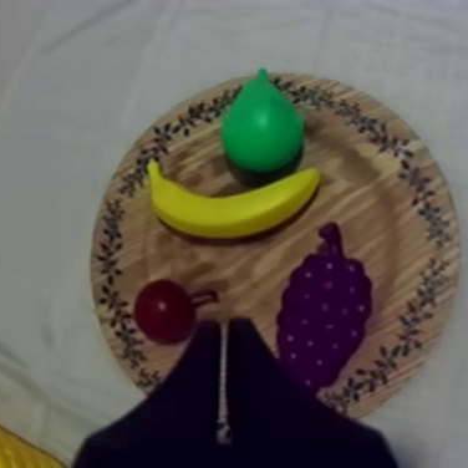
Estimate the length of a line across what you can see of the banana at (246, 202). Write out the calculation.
Real size ≈ 13.0 cm
Edge pixels: (152, 198), (302, 205)
Size in pixels = √((302 − 152)² + (205 − 198)²) = 150 px
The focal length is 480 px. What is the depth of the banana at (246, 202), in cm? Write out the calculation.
Distance from the camera = focal length × real size / size in pixels = 480 × 13.0 / 150 = 41.6 cm
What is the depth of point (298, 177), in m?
0.387
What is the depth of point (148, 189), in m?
0.455
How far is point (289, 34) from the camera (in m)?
0.459
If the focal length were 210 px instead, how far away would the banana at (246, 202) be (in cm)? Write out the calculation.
Distance from the camera = focal length × real size / size in pixels = 210 × 13.0 / 150 = 18.2 cm
